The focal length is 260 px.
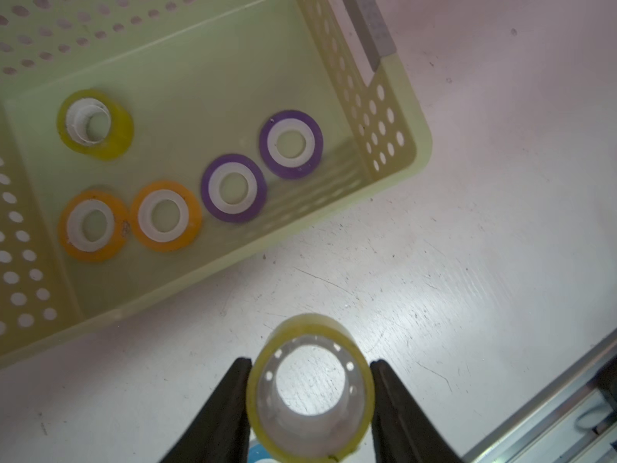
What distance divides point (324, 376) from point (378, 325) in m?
0.06

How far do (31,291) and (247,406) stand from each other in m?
0.20

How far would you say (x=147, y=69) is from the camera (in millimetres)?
228

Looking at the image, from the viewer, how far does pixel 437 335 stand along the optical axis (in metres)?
0.22

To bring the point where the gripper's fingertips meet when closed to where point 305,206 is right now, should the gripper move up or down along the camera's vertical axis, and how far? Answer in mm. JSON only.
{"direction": "up", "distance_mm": 69}

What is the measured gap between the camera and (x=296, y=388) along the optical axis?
0.704ft

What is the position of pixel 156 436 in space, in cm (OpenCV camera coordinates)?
(-12.2, 15.4, 21.2)

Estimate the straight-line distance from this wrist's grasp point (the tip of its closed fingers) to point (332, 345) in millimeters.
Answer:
14

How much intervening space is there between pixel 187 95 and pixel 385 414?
25.7 cm

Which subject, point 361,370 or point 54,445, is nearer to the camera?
point 361,370

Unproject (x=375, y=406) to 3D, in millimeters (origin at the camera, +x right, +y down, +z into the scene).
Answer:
(22, 53, 85)

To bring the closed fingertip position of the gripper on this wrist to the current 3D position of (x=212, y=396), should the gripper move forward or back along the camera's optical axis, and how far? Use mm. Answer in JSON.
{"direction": "back", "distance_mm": 21}

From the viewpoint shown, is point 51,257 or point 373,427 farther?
point 51,257

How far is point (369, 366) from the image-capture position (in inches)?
3.60

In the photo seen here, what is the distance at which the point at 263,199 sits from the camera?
0.21 meters

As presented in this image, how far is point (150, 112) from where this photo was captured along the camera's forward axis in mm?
226

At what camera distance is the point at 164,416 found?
0.21 m

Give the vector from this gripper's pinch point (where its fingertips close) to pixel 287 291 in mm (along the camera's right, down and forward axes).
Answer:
(-20, -2, 123)

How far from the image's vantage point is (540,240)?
22.3cm

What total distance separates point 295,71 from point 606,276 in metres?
0.32

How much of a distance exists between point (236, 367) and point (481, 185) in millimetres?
238

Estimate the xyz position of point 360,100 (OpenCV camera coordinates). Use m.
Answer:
(0.038, -0.090, 0.188)

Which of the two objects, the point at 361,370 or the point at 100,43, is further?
the point at 100,43

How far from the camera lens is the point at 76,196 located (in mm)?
215
